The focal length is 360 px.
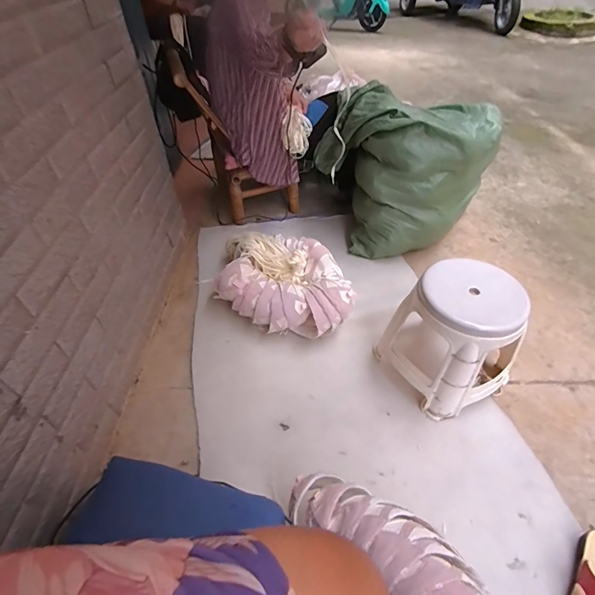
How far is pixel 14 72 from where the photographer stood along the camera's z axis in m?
0.615

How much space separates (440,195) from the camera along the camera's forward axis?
1220 millimetres

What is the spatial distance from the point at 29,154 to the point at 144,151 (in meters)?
0.478

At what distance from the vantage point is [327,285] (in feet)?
3.521

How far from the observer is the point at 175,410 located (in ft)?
3.224

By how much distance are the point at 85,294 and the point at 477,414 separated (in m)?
1.019

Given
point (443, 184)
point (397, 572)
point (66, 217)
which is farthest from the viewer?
point (443, 184)

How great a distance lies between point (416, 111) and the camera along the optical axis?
1179 millimetres

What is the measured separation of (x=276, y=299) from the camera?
1.071m

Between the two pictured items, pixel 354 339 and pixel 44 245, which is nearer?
pixel 44 245

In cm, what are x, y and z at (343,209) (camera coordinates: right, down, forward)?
(20.7, -39.4, 162.9)

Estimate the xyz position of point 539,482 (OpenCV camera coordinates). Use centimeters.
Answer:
(57.5, 44.0, 86.5)

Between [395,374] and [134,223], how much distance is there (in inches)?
33.78

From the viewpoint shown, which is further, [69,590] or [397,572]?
[397,572]

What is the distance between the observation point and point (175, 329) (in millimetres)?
1159

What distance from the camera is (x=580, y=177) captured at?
1.967m

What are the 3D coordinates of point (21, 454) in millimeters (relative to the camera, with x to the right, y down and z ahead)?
(-467, 265, 616)

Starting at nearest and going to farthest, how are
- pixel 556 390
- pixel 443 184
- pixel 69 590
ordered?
pixel 69 590, pixel 556 390, pixel 443 184

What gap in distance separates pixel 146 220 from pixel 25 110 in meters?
0.476

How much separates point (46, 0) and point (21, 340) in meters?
0.637

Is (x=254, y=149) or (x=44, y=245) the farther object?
(x=254, y=149)

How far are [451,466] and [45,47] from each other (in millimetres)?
1253

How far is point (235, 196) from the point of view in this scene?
1.478m
